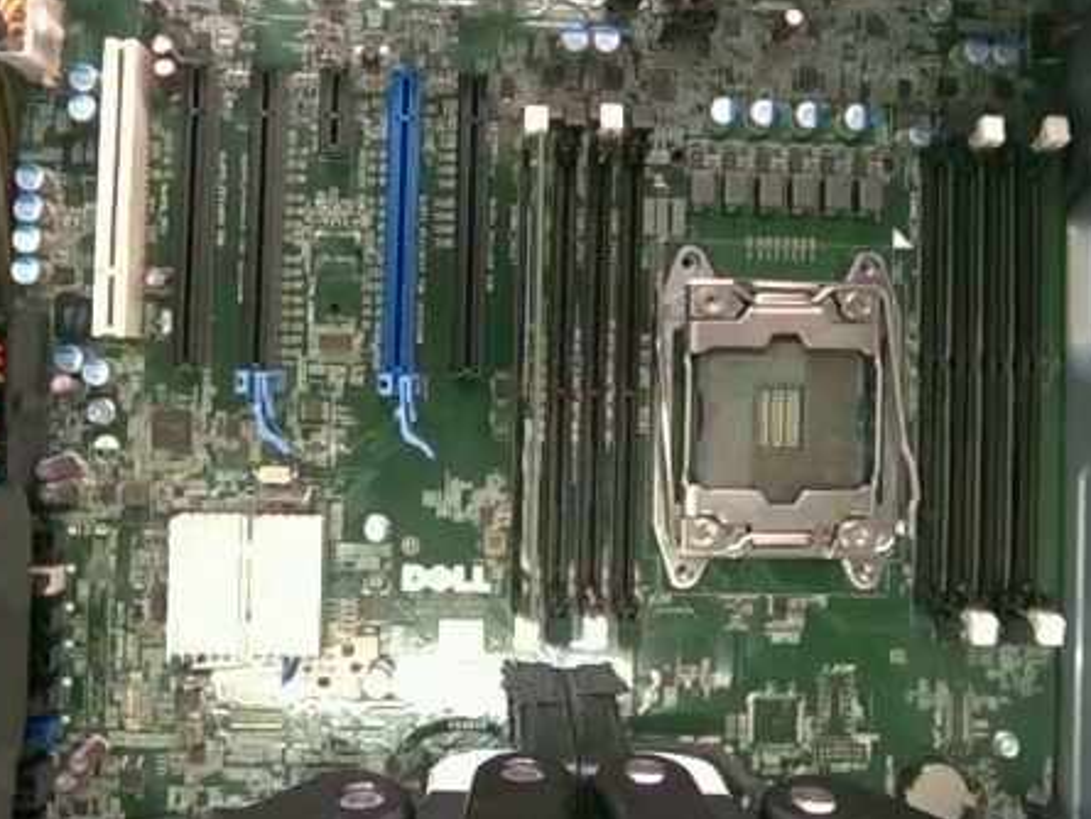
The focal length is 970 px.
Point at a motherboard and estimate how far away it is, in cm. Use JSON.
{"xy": [547, 300], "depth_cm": 29.1}
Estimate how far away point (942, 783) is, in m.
0.292
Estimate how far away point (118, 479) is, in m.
0.286
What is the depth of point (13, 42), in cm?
26.2
